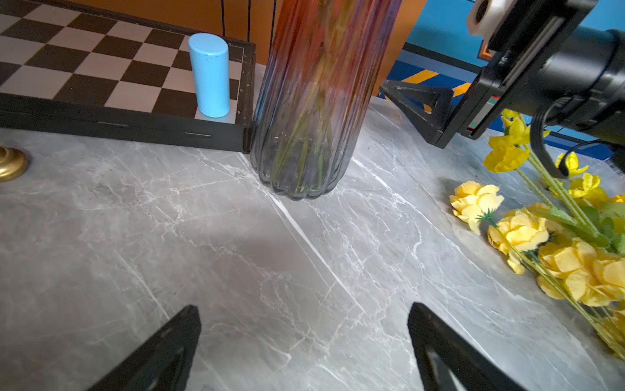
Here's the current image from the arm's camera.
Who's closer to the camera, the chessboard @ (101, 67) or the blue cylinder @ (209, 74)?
the blue cylinder
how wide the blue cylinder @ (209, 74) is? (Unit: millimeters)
about 28 mm
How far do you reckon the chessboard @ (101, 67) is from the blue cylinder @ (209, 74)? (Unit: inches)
about 4.9 in
